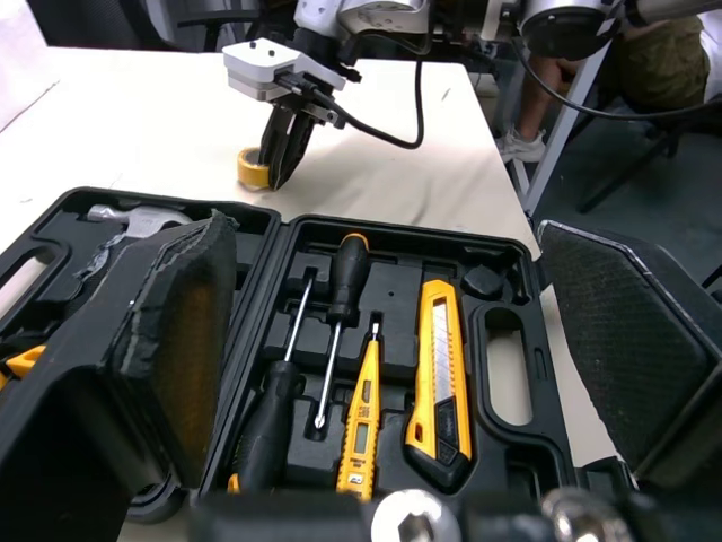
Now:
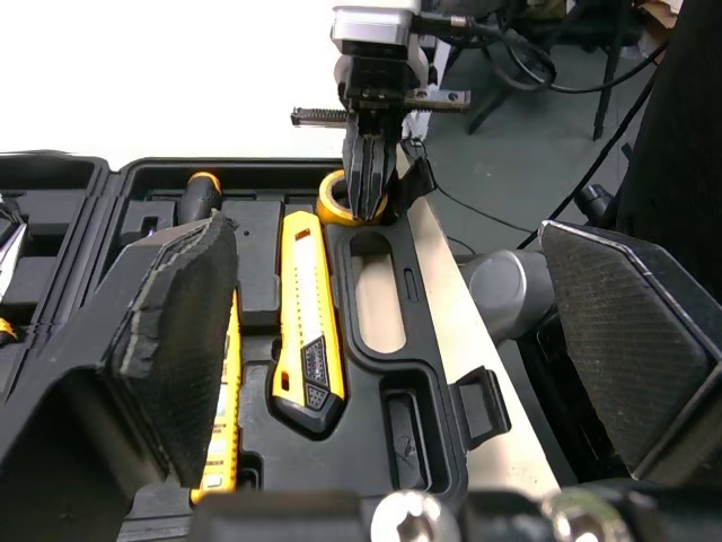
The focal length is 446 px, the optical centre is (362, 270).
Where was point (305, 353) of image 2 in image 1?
[438, 411]
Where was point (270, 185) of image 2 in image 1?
[412, 251]
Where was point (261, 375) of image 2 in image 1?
[397, 423]
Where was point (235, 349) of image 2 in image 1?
[375, 395]
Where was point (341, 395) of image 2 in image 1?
[468, 456]
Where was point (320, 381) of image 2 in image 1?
[451, 439]
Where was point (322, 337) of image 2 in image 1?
[453, 398]
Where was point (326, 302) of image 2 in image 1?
[459, 366]
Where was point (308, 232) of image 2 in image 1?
[444, 299]
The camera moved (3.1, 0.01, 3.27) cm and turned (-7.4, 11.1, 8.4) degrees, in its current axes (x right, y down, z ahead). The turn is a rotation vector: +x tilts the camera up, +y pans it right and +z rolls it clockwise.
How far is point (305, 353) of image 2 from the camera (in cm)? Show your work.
Same point in image 1: (438, 411)
Lens distortion: small
Corrected for the turn = (438, 411) rotated by (7.4, -11.1, -8.4) degrees = (365, 342)
Disparity in x = 365 − 305 = 60 px
Pixels from centre = 365 − 362 = 3 px
Depth = (focal length × move right − pixels from centre × move ahead) ÷ disparity = (446 × 3.1 − 3 × 3.27) ÷ 60 = (1382.6 − 9.81) ÷ 60 = 1372.79 ÷ 60 = 22.9 cm
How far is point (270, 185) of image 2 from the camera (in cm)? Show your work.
Same point in image 1: (412, 251)
Lens distortion: small
Corrected for the turn = (412, 251) rotated by (7.4, -11.1, -8.4) degrees = (318, 192)
Disparity in x = 318 − 270 = 48 px
Pixels from centre = 318 − 362 = -44 px
Depth = (focal length × move right − pixels from centre × move ahead) ÷ disparity = (446 × 3.1 − (-44) × 3.27) ÷ 48 = (1382.6 − (-143.88)) ÷ 48 = 1526.48 ÷ 48 = 31.8 cm
